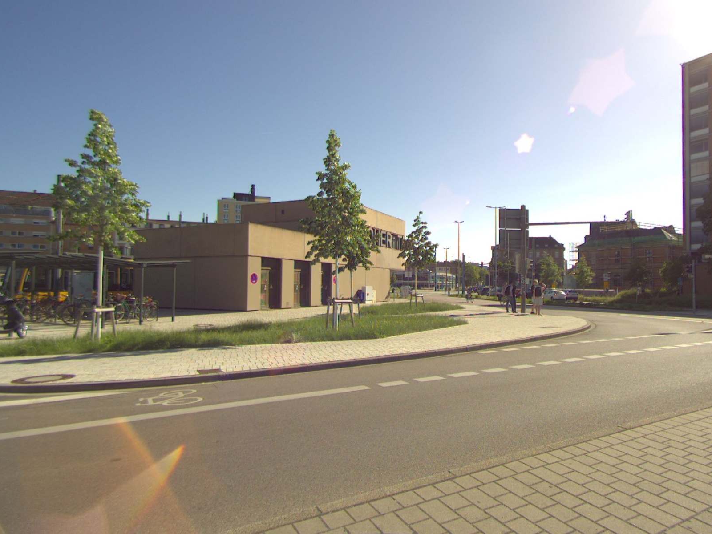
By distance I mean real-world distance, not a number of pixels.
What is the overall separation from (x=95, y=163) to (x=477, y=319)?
13970 millimetres

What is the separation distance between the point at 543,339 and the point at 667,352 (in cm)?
300

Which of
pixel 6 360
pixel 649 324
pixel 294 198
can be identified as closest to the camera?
pixel 6 360

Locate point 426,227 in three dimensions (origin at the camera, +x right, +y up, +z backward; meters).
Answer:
(4.31, 2.32, -26.55)

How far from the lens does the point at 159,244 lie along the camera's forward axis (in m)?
26.8

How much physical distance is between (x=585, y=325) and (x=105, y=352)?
15.0 metres

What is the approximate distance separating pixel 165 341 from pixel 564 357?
924cm

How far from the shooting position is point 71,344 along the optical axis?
35.5ft

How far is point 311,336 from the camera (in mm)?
11967

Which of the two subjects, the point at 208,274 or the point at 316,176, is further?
the point at 208,274

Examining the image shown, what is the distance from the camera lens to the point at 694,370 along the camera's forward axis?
6.87m

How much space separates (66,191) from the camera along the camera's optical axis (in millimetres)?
11780

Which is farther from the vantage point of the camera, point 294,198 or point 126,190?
point 294,198

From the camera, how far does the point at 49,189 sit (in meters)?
11.4

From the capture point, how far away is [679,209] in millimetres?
70300

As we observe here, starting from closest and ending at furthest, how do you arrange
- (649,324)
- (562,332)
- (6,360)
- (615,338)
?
(6,360), (615,338), (562,332), (649,324)

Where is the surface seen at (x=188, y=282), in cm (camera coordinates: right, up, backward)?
(-943, -84, -2554)

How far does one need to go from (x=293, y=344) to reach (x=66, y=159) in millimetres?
7234

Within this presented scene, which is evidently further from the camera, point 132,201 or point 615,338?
point 132,201

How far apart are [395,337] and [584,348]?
455 cm

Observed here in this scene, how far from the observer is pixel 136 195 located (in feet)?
39.9

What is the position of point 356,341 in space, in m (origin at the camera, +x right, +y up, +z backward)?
(0.02, -1.76, -10.69)

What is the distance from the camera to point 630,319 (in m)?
17.9
